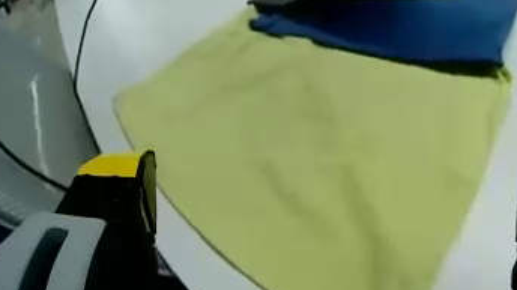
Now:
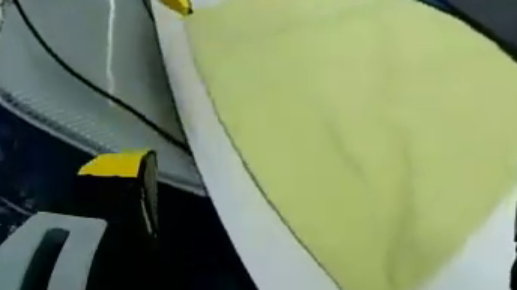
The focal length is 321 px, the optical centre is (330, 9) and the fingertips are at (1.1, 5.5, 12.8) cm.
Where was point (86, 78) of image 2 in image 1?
[26, 164]
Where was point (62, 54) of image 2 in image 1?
[2, 137]
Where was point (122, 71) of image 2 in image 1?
[55, 158]
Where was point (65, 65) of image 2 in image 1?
[6, 149]
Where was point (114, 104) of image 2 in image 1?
[57, 191]
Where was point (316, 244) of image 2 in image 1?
out of view
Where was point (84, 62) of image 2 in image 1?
[21, 147]
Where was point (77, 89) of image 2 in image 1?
[19, 177]
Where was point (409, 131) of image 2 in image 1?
[356, 170]
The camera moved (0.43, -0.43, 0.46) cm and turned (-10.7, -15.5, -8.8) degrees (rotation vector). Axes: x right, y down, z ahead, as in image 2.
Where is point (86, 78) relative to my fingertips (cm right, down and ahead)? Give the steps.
Match in image 1: (26, 164)
Lens distortion: too large to triangulate
Depth ≈ 20.1 cm
Right of the camera ≈ -19.9 cm
Down from the camera ≈ 5.6 cm
From the fingertips = (right, down, depth) − fingertips = (-19.9, 5.6, 20.1) − (1.1, 5.5, 12.8) = (-21.0, 0.1, 7.3) cm
Would closing now pinch that exact spot? no
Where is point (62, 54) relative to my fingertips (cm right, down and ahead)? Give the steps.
Match in image 1: (2, 137)
Lens distortion: too large to triangulate
Depth ≈ 19.7 cm
Right of the camera ≈ -22.5 cm
Down from the camera ≈ 3.8 cm
From the fingertips = (right, down, depth) − fingertips = (-22.5, 3.8, 19.7) − (1.1, 5.5, 12.8) = (-23.6, -1.7, 6.9) cm
Would closing now pinch that exact spot? no
